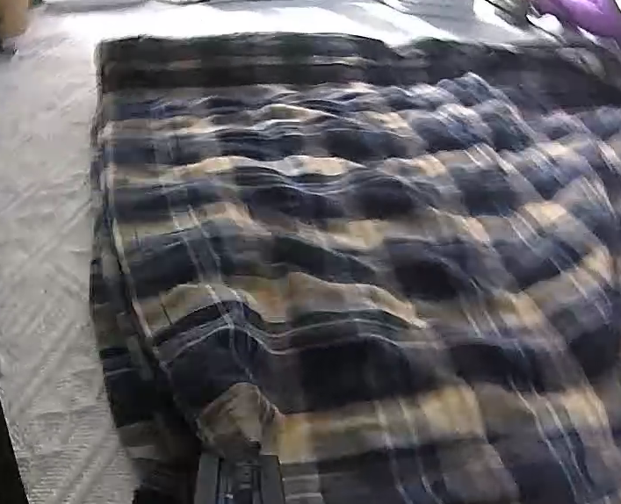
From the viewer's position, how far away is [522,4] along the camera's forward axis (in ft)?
1.719

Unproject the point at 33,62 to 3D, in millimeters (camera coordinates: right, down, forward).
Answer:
(-184, -138, 323)

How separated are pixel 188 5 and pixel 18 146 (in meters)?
0.271

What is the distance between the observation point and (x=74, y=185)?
8.63 inches

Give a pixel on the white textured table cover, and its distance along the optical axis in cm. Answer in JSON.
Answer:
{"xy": [42, 282], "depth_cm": 17.4}

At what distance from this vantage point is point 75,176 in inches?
8.82

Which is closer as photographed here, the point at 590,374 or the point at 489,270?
the point at 590,374

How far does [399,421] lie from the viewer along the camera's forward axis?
136 millimetres

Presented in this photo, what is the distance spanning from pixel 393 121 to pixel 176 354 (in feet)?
0.569

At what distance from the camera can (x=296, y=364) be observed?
0.144 meters

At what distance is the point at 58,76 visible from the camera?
0.306 meters

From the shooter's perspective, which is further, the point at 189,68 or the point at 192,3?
the point at 192,3

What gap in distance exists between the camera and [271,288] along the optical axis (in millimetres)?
163

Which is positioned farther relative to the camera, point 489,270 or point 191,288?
point 489,270

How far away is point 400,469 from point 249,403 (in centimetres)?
4.1

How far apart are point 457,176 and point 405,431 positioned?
13.3cm

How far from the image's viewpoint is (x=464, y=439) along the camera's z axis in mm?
134

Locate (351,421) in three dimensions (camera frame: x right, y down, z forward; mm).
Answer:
(11, 43, 135)
